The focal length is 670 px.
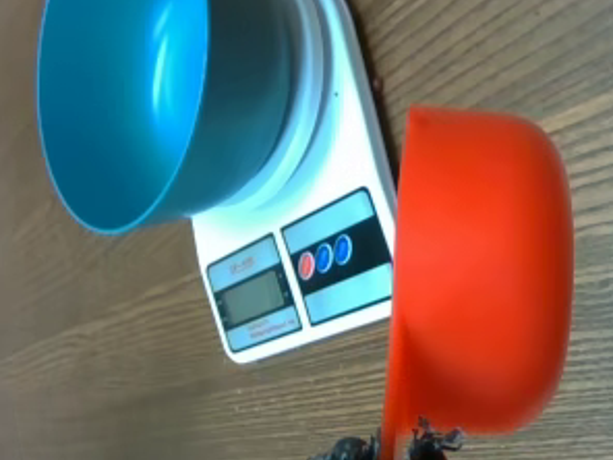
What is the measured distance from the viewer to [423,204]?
0.352 feet

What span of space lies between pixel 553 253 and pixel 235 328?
31.4cm

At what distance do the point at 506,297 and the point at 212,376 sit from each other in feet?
1.216

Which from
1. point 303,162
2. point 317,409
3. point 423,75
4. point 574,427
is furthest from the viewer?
point 317,409

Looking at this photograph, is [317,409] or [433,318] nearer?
[433,318]

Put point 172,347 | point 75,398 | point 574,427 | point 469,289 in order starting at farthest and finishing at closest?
point 75,398
point 172,347
point 574,427
point 469,289

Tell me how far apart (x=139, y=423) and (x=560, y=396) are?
1.130 ft

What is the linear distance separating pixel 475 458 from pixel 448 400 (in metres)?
0.215

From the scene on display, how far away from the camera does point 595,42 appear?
0.259 metres

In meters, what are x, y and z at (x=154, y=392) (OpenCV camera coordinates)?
(-0.107, 0.117, 0.504)

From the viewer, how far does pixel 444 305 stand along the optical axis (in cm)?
10.4

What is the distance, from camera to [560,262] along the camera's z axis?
0.107 m

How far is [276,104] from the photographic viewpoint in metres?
0.320

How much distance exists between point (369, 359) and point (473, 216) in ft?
0.833

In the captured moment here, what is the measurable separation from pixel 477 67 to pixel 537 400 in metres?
0.223

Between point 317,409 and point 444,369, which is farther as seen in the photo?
point 317,409

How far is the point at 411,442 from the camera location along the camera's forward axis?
93 millimetres

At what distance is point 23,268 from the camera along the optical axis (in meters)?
0.679

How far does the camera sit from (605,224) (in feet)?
0.839

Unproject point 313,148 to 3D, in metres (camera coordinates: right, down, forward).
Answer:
(0.005, -0.041, 0.345)

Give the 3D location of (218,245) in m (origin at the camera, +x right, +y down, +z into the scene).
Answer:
(-0.050, 0.009, 0.408)

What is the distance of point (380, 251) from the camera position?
32.1cm

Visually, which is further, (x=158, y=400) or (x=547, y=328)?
(x=158, y=400)
